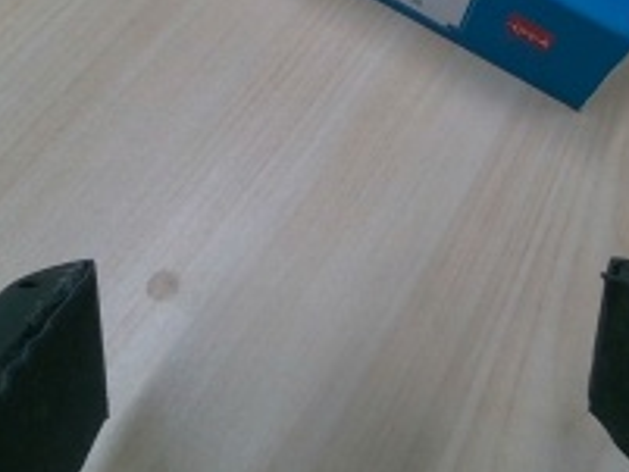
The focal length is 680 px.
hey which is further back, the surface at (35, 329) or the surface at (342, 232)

the surface at (342, 232)

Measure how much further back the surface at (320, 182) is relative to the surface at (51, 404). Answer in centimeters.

approximately 7.5 cm

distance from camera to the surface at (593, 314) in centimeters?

approximately 14.7 cm

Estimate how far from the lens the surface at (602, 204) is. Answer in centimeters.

approximately 16.0 cm

